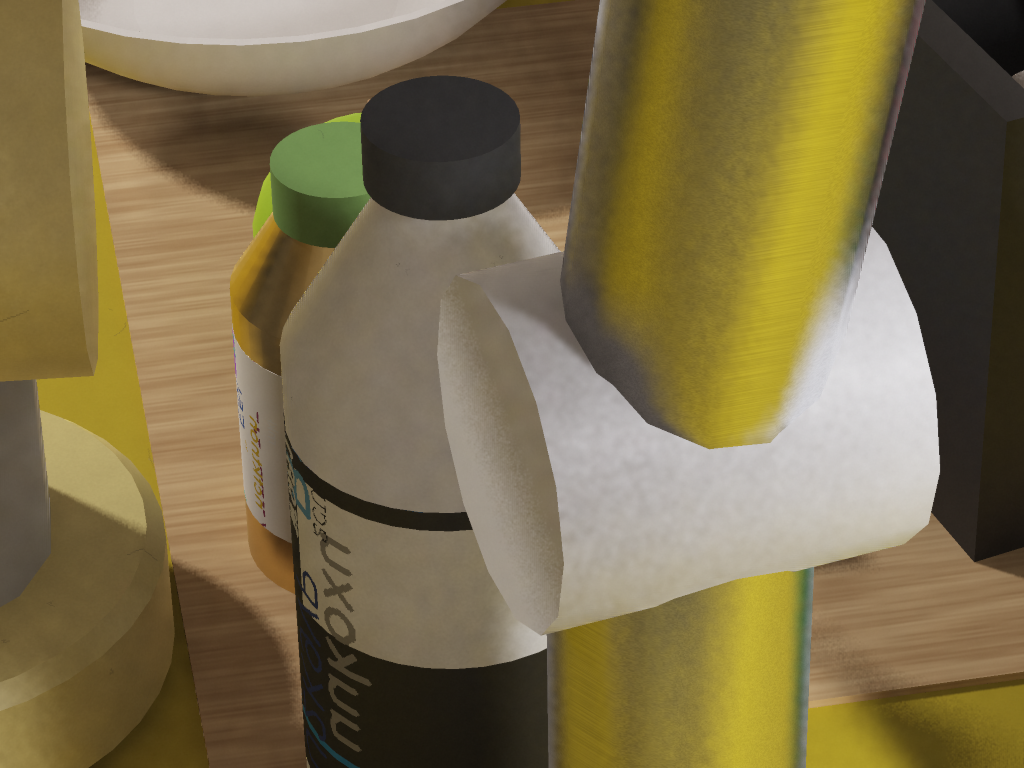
Query: Find the distance between the bottle at pixel (x=384, y=458) and the camera. No need to be exact.
Result: 72 centimeters.
Query: Check whether point (x=511, y=329) lies at a greater depth than point (x=421, y=399).
Result: No.
Query: Point (x=384, y=657) is how far from the bottle at pixel (x=384, y=458)? No need to be exact.
Result: 5 centimeters.
